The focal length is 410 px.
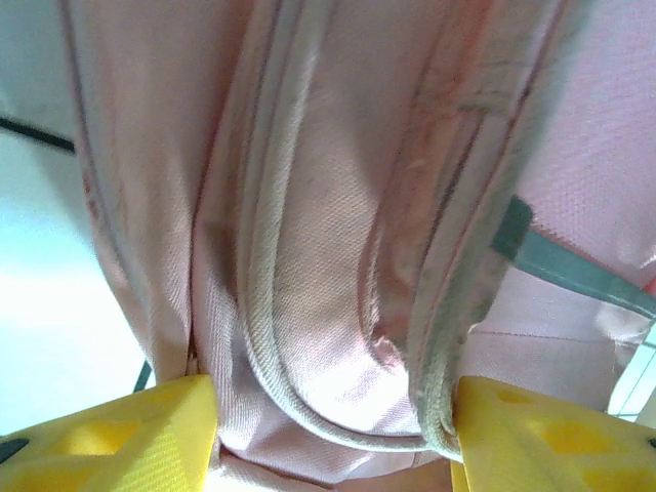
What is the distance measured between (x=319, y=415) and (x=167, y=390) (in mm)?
39

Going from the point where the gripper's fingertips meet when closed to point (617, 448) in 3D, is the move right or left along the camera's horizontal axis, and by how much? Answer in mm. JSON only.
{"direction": "right", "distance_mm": 44}

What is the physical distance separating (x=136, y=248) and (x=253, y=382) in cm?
4.1

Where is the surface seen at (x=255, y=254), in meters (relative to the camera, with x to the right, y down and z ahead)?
(-0.015, 0.001, 0.085)

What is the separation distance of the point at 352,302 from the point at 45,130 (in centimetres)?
9.5

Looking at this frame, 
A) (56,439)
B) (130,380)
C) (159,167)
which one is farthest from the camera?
(130,380)

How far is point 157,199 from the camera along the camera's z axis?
8.5 centimetres

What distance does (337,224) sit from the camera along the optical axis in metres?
0.09

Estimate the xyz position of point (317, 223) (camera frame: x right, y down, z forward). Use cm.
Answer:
(-0.2, -0.5, 8.7)

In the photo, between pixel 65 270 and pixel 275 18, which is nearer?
pixel 275 18

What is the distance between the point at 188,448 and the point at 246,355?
2.3 cm

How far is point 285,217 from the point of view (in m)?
0.08

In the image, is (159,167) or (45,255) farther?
(45,255)

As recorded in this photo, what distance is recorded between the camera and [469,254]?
78mm

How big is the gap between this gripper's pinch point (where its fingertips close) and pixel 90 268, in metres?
0.09

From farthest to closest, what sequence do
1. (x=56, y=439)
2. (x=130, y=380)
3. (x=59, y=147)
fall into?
(x=130, y=380) → (x=59, y=147) → (x=56, y=439)

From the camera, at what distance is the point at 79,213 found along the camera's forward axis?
0.397 ft

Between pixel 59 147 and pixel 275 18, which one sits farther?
pixel 59 147

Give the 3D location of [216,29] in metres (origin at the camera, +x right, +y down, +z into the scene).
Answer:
(-0.021, -0.043, 0.079)

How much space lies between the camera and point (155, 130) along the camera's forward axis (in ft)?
0.27

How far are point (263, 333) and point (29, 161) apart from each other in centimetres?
8.3

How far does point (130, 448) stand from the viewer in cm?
6.2

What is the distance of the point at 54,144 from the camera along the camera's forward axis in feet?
0.37

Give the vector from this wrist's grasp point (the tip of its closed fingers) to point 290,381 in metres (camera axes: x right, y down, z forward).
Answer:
(-0.010, -0.003, 0.002)

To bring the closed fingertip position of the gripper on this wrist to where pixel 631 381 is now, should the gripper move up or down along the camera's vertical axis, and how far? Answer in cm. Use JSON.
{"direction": "down", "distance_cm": 13.1}

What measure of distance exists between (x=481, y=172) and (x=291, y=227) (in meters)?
0.04

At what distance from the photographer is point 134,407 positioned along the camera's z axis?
0.244 ft
